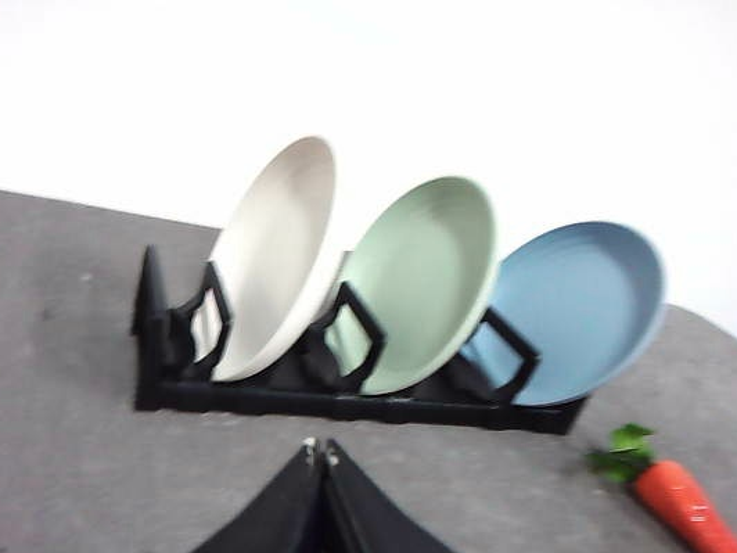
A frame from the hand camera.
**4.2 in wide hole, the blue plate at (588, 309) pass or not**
nope

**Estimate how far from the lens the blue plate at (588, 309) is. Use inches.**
Maybe 22.9 in.

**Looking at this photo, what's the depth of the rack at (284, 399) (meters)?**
It's roughly 0.490 m from the lens.

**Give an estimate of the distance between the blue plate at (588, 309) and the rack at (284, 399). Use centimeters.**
Looks like 29.8 cm.

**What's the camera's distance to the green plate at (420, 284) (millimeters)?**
Somewhere near 546 mm.

